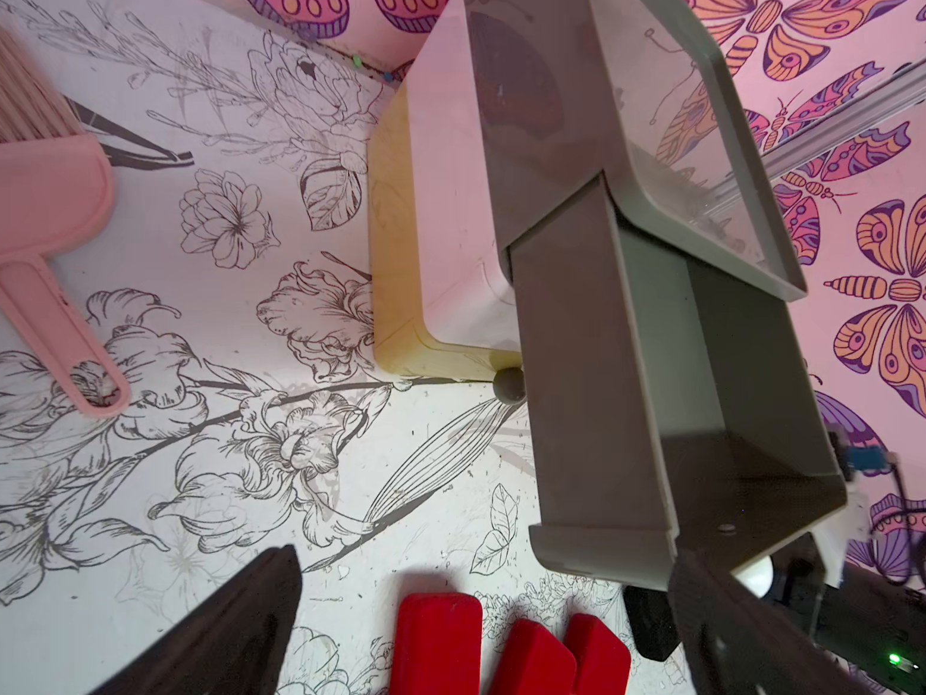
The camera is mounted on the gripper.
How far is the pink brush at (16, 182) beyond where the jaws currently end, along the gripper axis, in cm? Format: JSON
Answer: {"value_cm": 14.7}
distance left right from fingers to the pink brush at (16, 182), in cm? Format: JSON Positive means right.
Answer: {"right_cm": -23.1}
